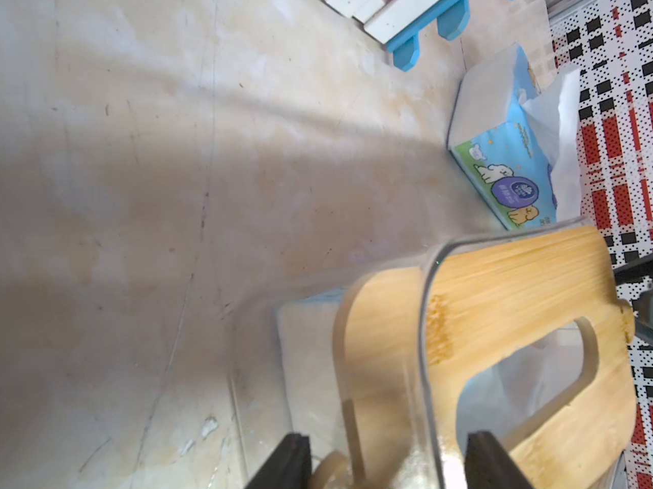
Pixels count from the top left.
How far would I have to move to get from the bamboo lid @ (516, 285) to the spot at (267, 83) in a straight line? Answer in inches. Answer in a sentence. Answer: My estimate is 5.9 inches.
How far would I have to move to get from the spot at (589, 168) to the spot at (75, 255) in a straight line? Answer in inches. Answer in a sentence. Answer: My estimate is 28.7 inches.
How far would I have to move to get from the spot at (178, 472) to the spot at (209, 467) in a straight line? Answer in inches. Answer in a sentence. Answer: My estimate is 0.4 inches.
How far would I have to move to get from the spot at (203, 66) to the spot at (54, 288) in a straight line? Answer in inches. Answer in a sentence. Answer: My estimate is 4.0 inches.
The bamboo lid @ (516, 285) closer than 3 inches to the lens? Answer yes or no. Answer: No.
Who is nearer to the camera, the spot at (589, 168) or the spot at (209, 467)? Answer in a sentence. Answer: Pretty sure it's the spot at (209, 467).
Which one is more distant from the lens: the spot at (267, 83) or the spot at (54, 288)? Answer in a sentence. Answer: The spot at (267, 83) is farther.
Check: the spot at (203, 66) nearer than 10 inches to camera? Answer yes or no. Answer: Yes.
